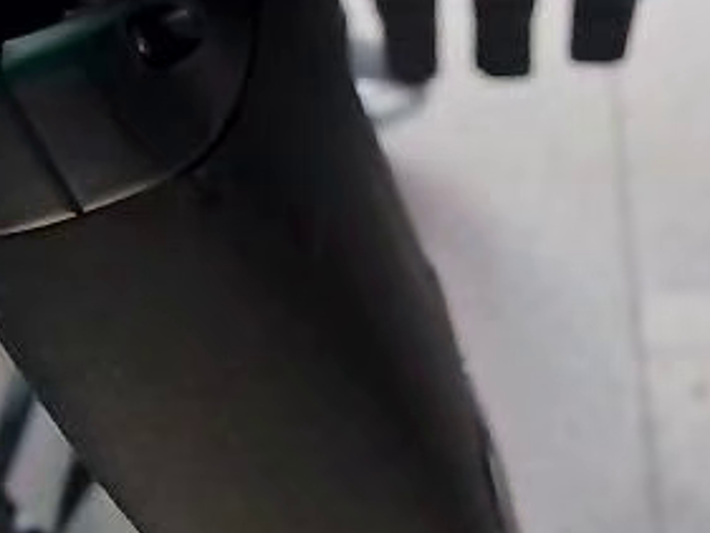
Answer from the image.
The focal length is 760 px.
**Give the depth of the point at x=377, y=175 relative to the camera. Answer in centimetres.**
7.3 cm

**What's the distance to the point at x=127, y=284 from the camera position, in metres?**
0.065 m

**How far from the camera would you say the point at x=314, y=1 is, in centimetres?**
6.5 cm

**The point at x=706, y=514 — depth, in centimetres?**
65.8 cm

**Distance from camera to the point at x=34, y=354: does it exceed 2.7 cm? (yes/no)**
yes

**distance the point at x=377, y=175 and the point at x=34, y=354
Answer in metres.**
0.034 m

